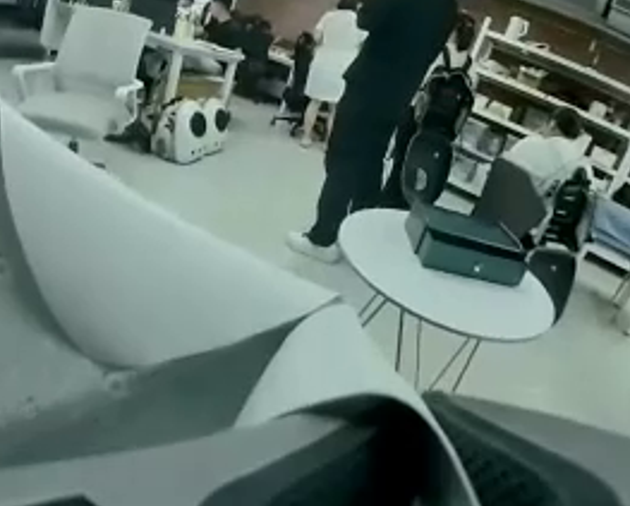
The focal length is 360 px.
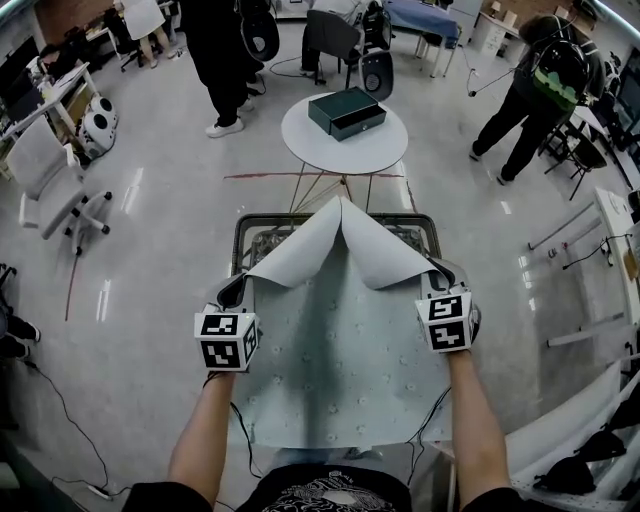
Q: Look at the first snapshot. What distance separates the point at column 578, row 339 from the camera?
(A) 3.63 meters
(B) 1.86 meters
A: B
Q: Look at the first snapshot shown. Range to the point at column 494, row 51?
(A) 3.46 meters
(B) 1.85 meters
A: A
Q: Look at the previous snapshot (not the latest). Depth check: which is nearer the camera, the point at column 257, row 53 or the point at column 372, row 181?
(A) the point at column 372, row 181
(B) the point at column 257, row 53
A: A
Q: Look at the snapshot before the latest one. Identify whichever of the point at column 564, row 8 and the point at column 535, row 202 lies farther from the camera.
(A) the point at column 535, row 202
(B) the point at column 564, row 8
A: B
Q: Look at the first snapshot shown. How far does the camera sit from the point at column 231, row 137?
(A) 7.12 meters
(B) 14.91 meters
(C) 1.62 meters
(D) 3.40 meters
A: D
